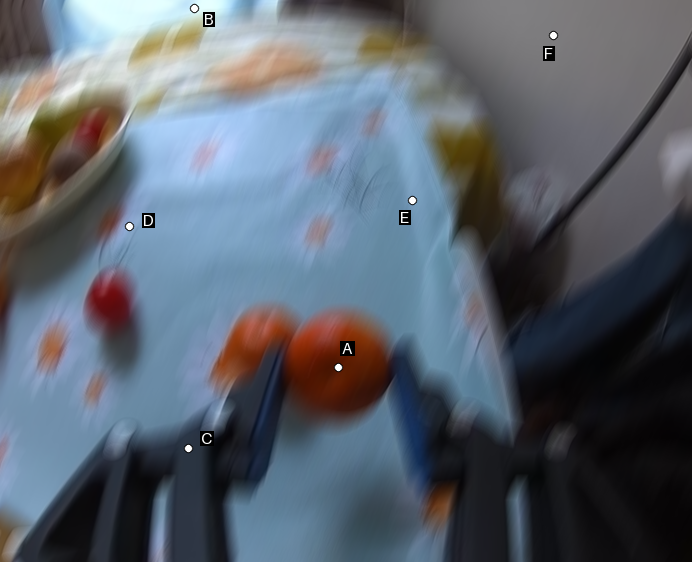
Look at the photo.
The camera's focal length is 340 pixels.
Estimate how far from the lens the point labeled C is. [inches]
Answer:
About 2.5 in from the camera.
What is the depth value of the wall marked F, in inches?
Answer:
18.5 in from the camera.
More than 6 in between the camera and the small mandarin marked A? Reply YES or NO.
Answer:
NO
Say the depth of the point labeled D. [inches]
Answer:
8.2 in from the camera.
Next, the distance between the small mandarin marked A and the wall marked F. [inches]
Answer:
I get 31.7 in.
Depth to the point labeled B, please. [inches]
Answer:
It's about 38.7 in away.
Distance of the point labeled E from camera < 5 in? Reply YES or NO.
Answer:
NO
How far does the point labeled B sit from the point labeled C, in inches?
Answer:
65.1 in
